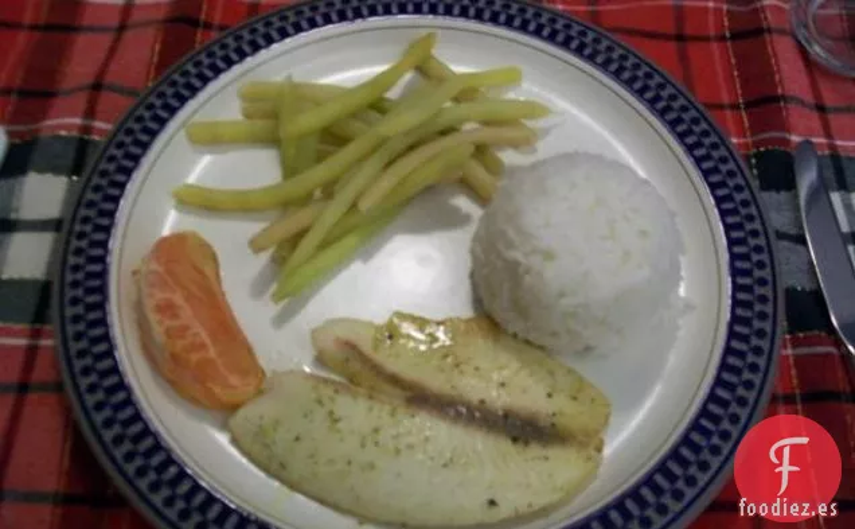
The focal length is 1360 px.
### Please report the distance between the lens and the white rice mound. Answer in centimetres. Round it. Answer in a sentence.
The depth of the white rice mound is 51 cm.

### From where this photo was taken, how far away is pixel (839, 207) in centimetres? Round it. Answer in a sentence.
The estimated depth of pixel (839, 207) from the camera is 58 cm.

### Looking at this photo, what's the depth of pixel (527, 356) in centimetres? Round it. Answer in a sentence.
Pixel (527, 356) is at a depth of 53 cm.

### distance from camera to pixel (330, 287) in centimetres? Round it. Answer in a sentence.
Along the camera's viewing axis, pixel (330, 287) is 54 cm out.

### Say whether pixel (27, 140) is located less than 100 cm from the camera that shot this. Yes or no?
yes

